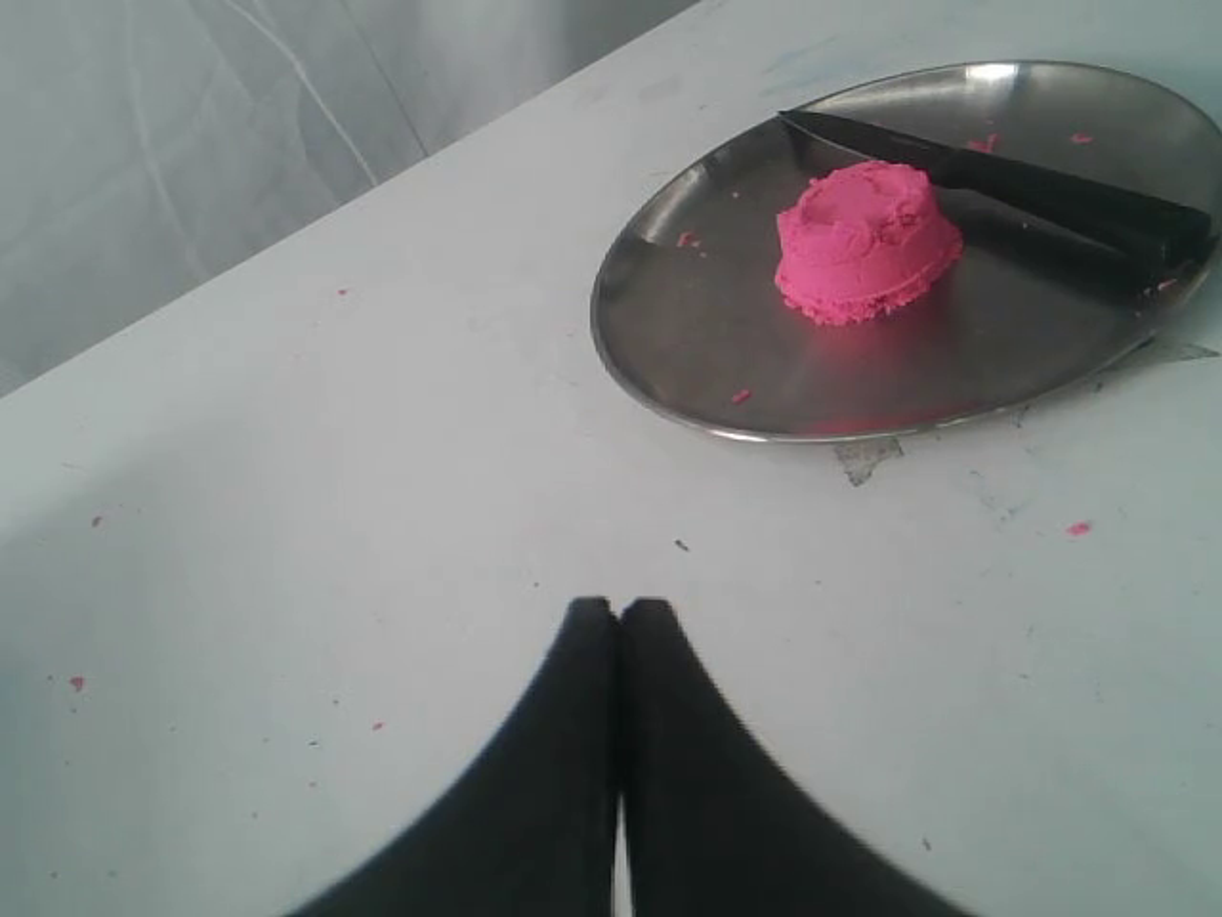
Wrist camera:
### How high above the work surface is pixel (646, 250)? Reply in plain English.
It's 26 mm up.

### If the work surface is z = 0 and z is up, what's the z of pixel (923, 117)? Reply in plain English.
Its height is 22 mm.

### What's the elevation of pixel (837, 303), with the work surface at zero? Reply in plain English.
It's 16 mm up.

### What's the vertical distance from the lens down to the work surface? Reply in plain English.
It's 246 mm up.

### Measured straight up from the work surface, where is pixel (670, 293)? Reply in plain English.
Its height is 19 mm.

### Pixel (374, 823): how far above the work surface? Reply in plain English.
It's 0 mm up.

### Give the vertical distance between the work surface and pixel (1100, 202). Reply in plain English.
Its height is 30 mm.

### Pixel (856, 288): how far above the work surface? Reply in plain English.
It's 24 mm up.

